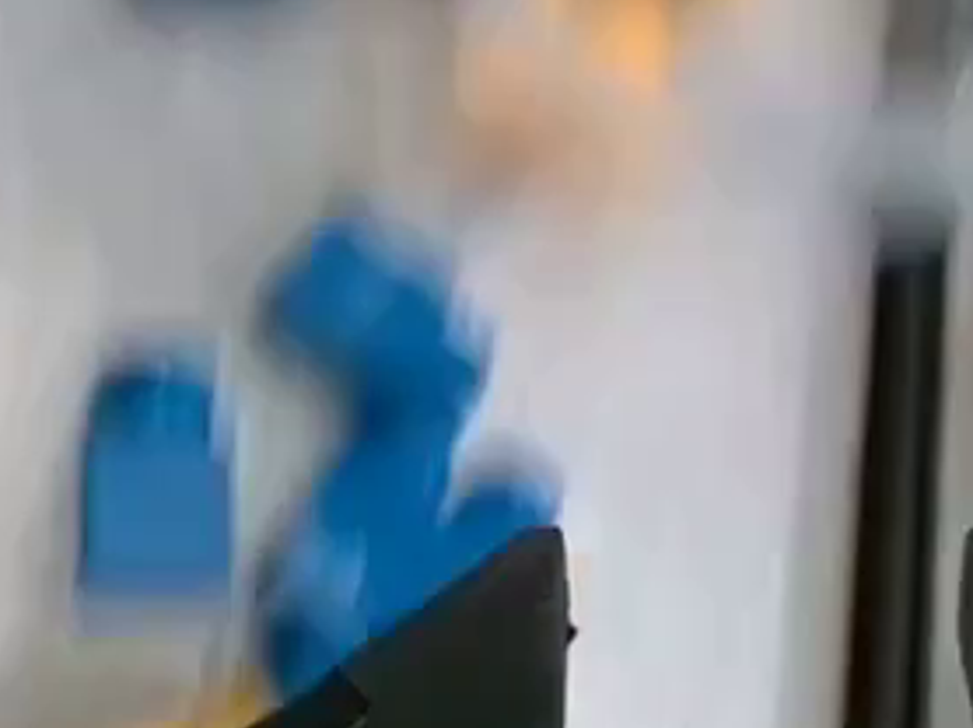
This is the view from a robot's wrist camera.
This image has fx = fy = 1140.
Give me the longest visible dimension of the blue block at (152, 456). Use meters. Roughly is fine.
0.05 meters.
How far from the camera would you say the blue block at (152, 456) is in meters? Roughly is fine.
0.25 meters.
